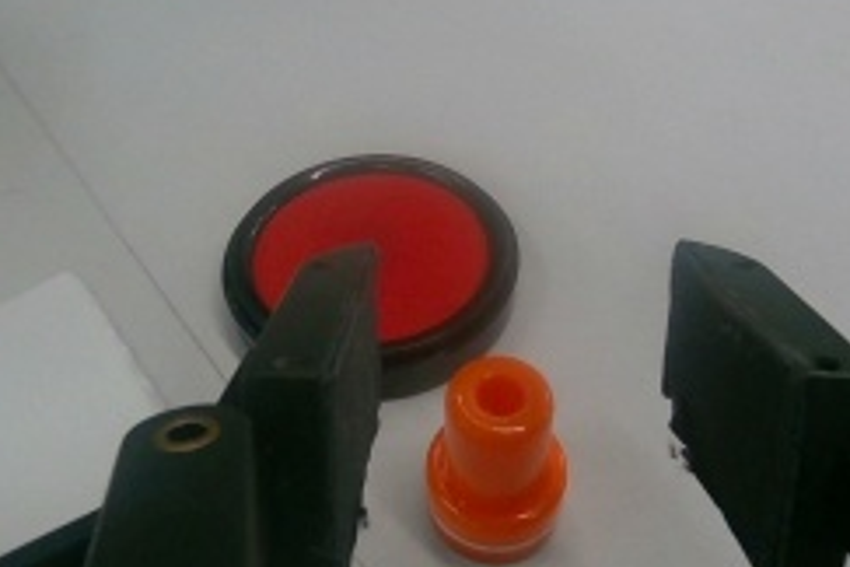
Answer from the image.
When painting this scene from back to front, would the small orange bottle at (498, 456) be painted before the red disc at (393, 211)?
no
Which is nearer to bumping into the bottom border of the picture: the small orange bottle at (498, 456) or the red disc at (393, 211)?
the small orange bottle
